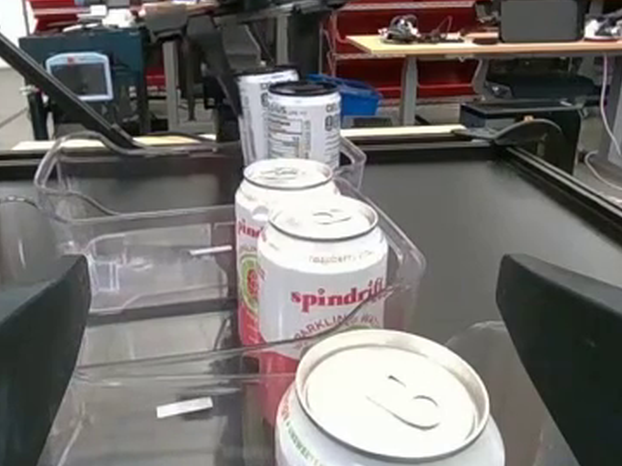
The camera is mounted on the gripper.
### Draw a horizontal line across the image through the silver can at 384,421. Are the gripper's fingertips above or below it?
In the image, the gripper's fingertips are above the silver can at 384,421.

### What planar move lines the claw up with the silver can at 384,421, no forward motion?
Move the gripper 29 millimeters right and 63 millimeters down.

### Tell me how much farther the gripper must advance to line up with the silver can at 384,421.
Approximately 26 millimeters.

